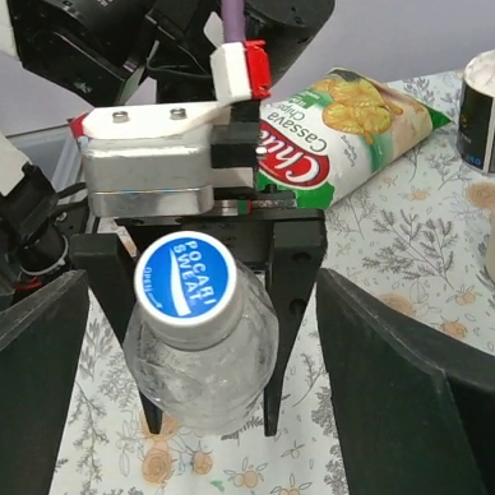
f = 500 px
What gripper opening do I need for the bottle cap located at column 186, row 271?
Answer: 0.028 metres
Which one is more in the foreground, the bottle cap located at column 186, row 271 or the chips bag located at column 339, row 130?
Answer: the bottle cap
